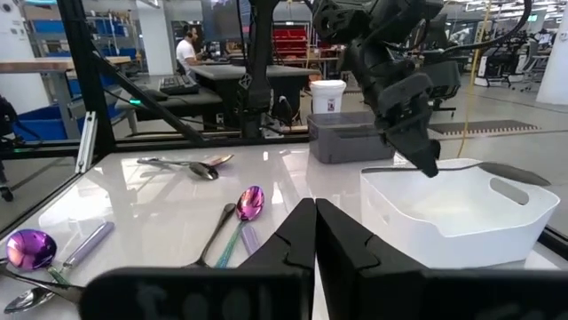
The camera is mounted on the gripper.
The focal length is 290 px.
Query: If the robot grabbed at the view's centre and missed the silver spoon at 38,294, on which side of the silver spoon at 38,294 did that attempt land, right or left?
Result: right
Query: After rotating the image 180 degrees, would the silver spoon at 38,294 be shown higher than the purple spoon at 30,245?
Result: yes
Query: After the wrist spins the camera 180 degrees about its viewing axis, where does the silver spoon at 38,294 appear, left or right?
Result: right
Query: Is nudging the purple spoon at 30,245 to the right in the camera frame the way to close the gap between it and the gripper?
Result: yes
Query: If you were moving the purple spoon at 30,245 instead, would you move it left or right, as the camera sees it, to put it dead centre?
Result: right
